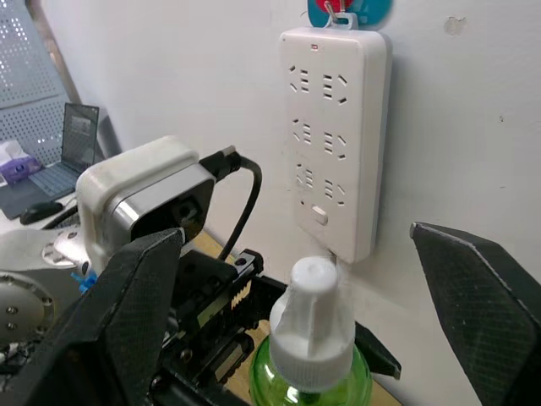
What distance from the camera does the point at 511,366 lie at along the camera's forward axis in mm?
62

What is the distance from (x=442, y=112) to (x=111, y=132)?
89.9 centimetres

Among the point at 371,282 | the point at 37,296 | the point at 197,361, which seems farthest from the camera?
the point at 371,282

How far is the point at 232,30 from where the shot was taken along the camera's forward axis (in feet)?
1.042

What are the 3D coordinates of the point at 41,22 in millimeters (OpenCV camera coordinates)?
(-658, -524, 940)

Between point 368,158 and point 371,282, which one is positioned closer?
point 368,158

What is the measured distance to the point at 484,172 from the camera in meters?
0.190

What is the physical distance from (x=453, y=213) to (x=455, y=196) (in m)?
0.013

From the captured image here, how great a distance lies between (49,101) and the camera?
1.031 metres

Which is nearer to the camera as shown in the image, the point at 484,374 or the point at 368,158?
the point at 484,374

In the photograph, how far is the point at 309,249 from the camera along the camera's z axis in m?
0.380

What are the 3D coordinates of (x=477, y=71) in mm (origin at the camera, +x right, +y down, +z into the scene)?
(108, -69, 170)

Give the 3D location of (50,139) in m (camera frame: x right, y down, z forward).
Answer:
(-0.719, -0.213, 1.071)

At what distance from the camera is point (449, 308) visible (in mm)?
83

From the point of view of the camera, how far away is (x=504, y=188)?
0.185 metres

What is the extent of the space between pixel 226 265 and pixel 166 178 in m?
0.055

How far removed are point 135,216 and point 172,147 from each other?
0.112 feet

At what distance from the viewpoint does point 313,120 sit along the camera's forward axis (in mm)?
237

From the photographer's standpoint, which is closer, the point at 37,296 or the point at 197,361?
the point at 197,361

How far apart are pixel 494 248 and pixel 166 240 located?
0.268 ft

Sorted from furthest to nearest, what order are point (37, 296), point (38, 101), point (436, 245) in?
point (38, 101) > point (37, 296) > point (436, 245)

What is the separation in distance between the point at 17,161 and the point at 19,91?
0.218 meters

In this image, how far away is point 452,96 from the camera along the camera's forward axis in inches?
7.29
